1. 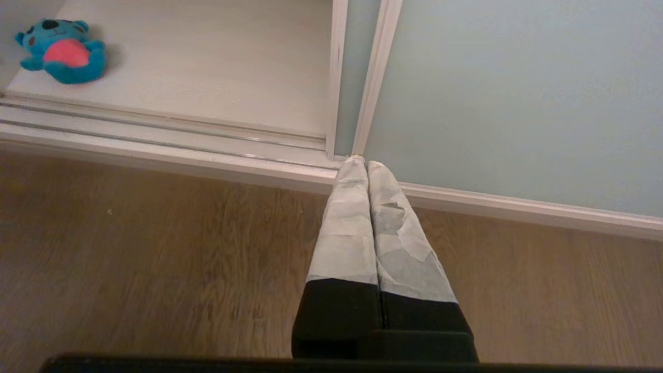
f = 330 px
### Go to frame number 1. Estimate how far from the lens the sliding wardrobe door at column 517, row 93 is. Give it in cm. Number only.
41.4

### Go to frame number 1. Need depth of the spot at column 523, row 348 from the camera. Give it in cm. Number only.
63.6

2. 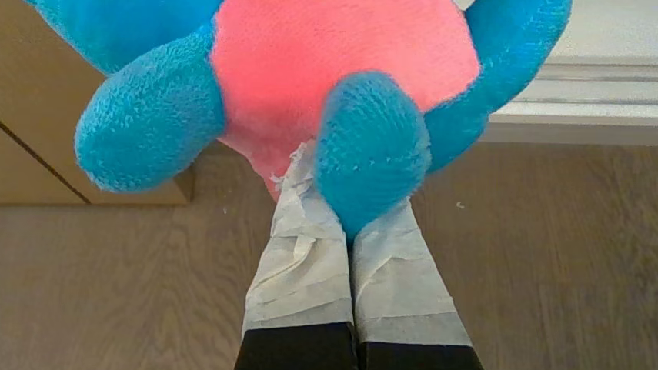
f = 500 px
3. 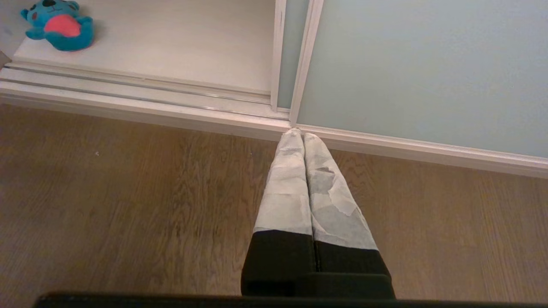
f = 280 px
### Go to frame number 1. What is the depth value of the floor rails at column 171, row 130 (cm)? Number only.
69.7

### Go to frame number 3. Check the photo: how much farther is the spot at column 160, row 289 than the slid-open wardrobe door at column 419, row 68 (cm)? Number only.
12.5

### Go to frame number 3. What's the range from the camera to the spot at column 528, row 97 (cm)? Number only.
51.4

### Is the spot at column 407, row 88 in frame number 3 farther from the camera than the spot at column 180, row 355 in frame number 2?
no

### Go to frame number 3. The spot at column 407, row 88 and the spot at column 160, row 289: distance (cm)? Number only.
66.1

